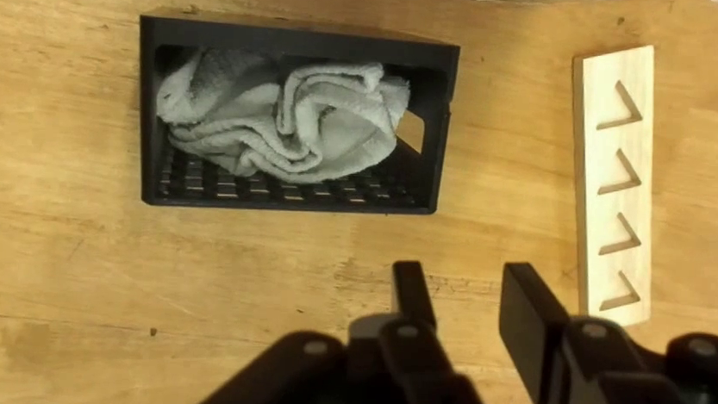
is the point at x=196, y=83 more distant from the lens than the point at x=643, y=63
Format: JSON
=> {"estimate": false}
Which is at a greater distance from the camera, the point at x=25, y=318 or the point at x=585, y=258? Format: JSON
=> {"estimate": "point at x=585, y=258"}
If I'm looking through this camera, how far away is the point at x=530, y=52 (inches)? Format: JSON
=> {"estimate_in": 16.8}
